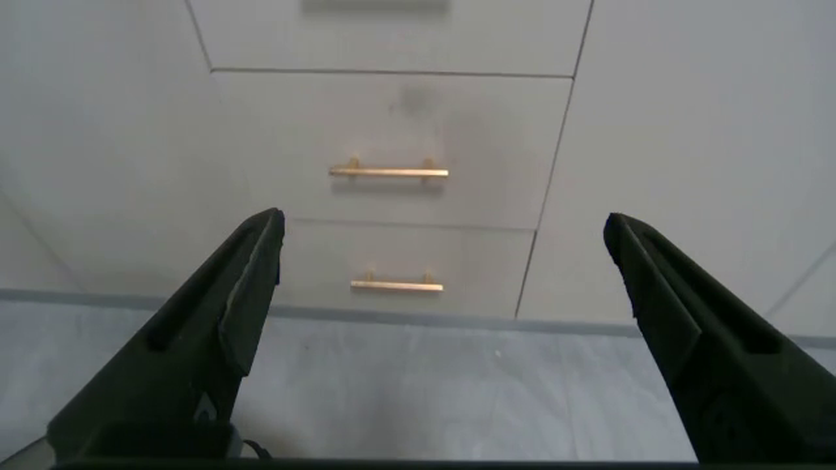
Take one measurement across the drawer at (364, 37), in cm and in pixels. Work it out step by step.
Actual size: about 40.5 cm
Edge pixels: (203, 37), (580, 37)
Size in pixels = 580 - 203 = 377 px
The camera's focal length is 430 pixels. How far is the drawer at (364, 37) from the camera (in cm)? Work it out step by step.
Distance from the camera = focal length * actual size / size in pixels = 430 * 40.5 / 377 = 46.2 cm
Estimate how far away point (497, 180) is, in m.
0.581
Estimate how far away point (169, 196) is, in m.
0.650
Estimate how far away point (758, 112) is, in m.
0.491
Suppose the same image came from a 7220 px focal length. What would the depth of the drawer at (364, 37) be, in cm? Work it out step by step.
Distance from the camera = focal length * actual size / size in pixels = 7220 * 40.5 / 377 = 775.6 cm
